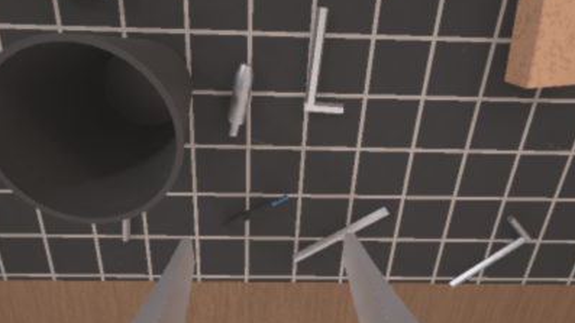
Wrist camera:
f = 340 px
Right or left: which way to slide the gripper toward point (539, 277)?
Right.
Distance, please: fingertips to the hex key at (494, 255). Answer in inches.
Around 10.1 in.
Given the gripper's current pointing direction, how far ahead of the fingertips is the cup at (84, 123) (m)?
Around 0.096 m.
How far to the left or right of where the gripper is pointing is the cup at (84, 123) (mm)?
Left by 104 mm.
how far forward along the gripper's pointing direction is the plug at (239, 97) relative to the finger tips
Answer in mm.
Around 118 mm.
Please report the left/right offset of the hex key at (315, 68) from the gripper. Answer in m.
Right by 0.033 m.
